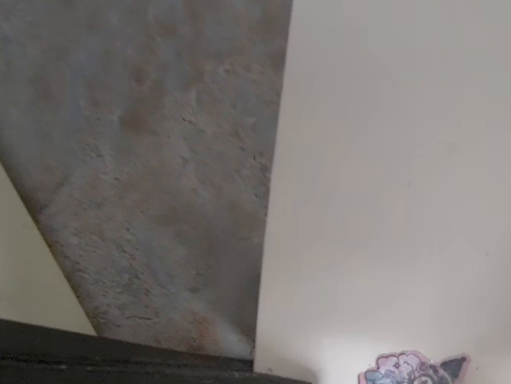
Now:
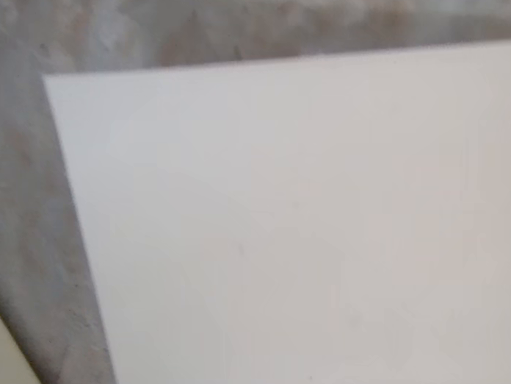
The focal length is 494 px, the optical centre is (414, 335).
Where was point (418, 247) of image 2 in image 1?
[418, 106]
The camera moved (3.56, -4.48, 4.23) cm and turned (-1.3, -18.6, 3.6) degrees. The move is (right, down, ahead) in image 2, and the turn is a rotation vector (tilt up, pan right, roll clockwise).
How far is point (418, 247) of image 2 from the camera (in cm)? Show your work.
In image 1: (418, 106)
Lens distortion: small, but non-square pixels can throw off triangulation
Estimated depth ≈ 7.2 cm
